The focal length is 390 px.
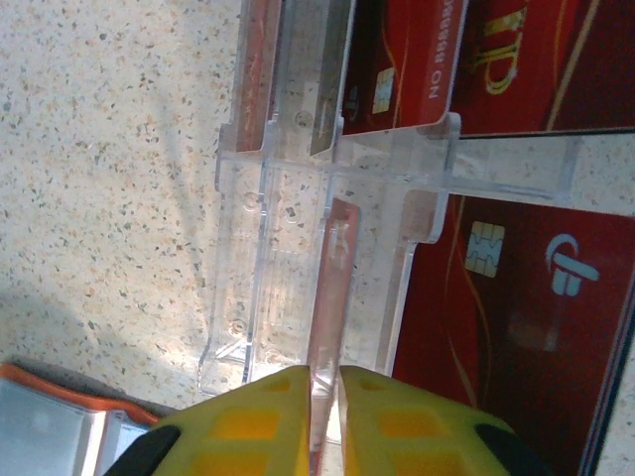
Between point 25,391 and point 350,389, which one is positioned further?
point 25,391

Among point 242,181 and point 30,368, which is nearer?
point 242,181

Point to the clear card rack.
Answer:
(259, 298)

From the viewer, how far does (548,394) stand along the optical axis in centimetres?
7.0

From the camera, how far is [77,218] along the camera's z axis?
0.20m

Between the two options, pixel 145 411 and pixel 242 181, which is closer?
pixel 242 181

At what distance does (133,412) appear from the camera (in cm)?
20.2

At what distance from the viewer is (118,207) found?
192mm

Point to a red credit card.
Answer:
[329,289]

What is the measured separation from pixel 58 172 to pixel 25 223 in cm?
3.4

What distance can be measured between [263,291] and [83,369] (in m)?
0.11

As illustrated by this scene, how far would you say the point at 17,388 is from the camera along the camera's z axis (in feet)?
0.66

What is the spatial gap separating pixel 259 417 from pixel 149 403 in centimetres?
16.4

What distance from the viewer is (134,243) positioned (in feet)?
0.63

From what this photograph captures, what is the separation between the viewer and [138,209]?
0.19 m

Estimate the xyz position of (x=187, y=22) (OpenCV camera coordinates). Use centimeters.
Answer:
(-6.0, -10.0, 17.5)

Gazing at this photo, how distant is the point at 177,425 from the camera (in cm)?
6.4

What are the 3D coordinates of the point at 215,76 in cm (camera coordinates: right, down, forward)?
(-4.7, -7.5, 17.6)

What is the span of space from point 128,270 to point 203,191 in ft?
0.19
